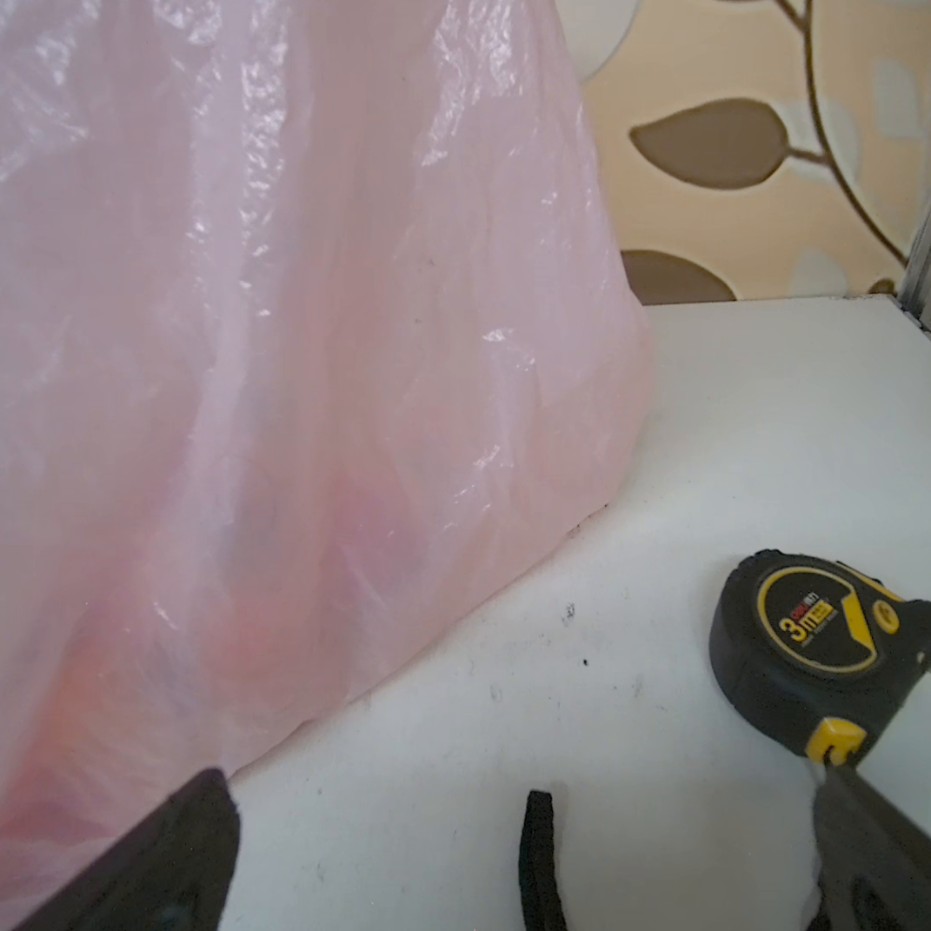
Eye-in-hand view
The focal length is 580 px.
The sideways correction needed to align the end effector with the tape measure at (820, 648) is 9.4 centimeters to the right.
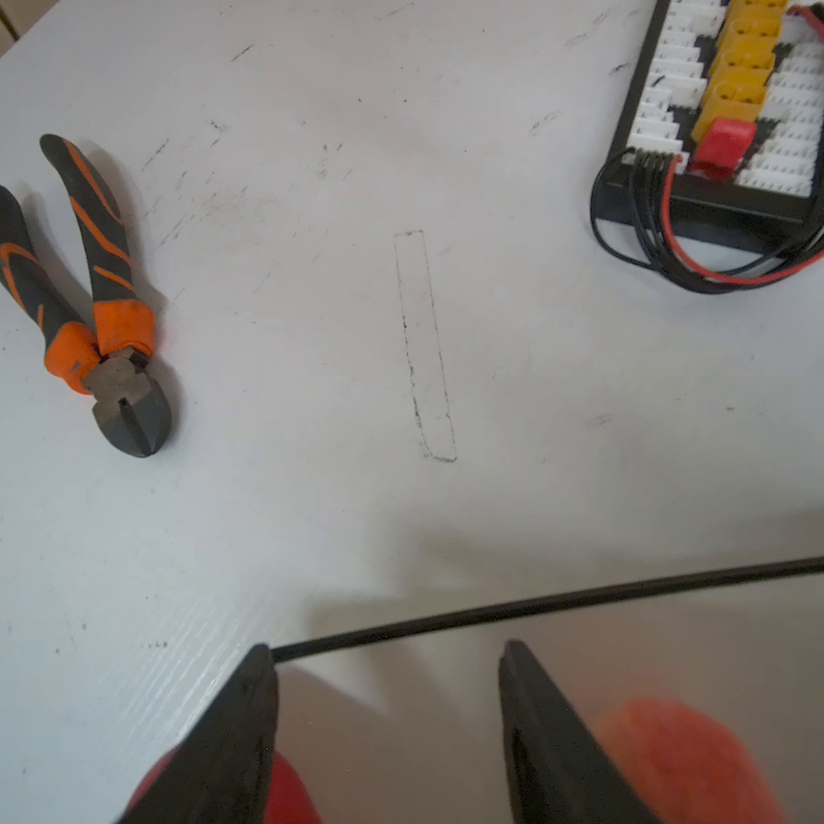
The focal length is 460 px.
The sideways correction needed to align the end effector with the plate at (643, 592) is 7.2 centimeters to the right.
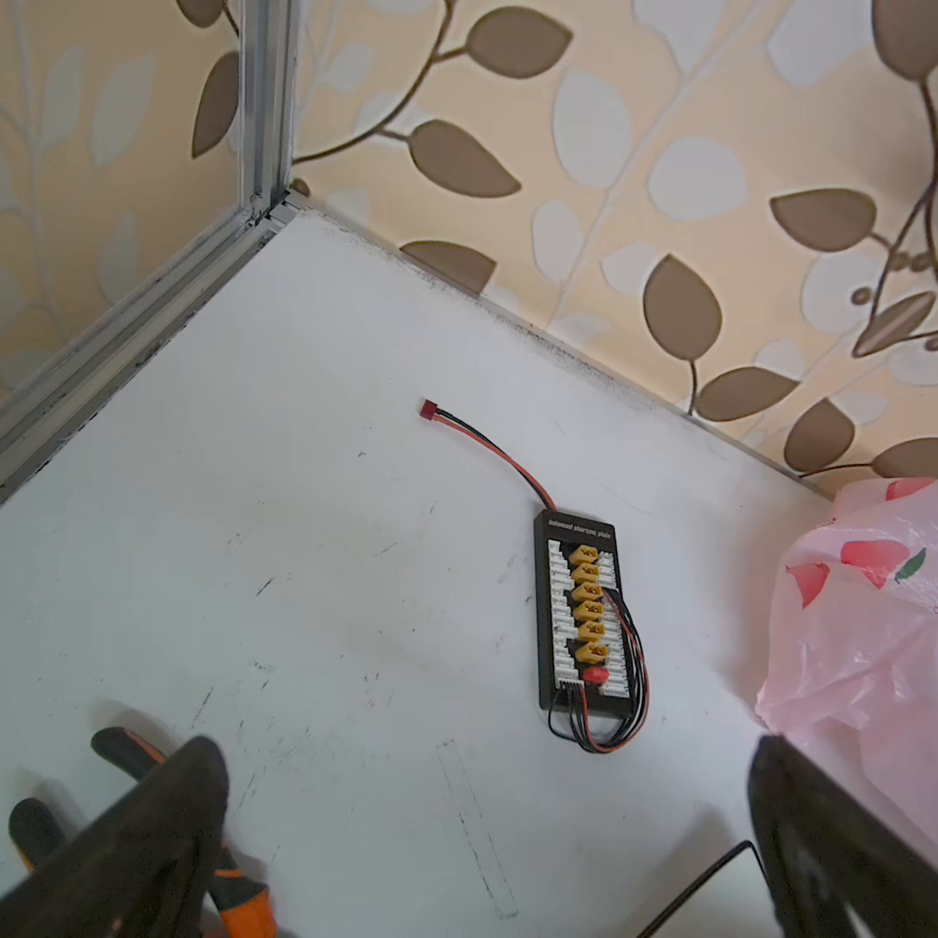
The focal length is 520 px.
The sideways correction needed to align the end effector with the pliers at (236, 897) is 11.4 centimeters to the left.
